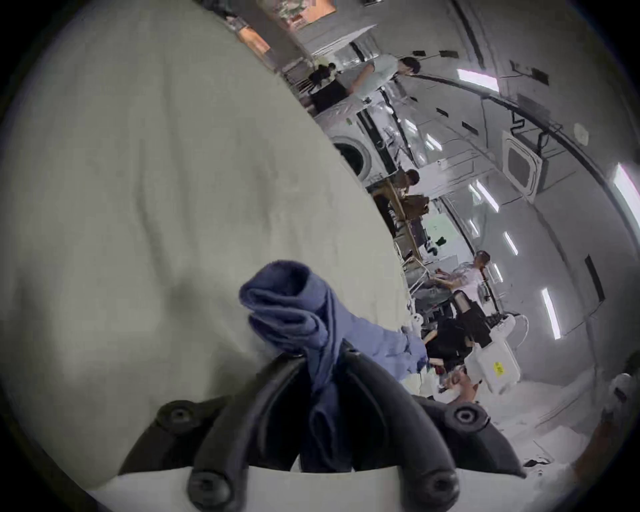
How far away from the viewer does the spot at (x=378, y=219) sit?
109.3 centimetres
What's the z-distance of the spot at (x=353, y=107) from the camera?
102.5 centimetres
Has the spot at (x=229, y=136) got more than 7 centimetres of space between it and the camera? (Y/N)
Y
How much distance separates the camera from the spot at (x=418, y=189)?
600.1 centimetres
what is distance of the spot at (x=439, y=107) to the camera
530.7 centimetres
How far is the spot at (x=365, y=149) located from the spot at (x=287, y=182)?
118.7 centimetres
